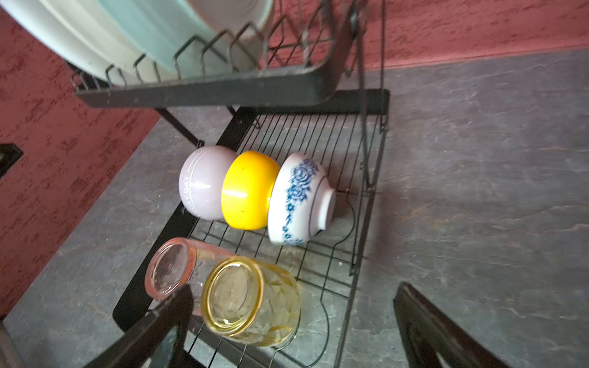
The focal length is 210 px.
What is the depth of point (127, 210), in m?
0.496
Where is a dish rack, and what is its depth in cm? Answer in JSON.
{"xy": [301, 73], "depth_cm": 9.2}
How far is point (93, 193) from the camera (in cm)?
60.1
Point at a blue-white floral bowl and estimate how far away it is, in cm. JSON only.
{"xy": [303, 194], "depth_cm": 22.2}
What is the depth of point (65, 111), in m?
0.536
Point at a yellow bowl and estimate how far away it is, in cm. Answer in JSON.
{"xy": [250, 178], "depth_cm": 26.1}
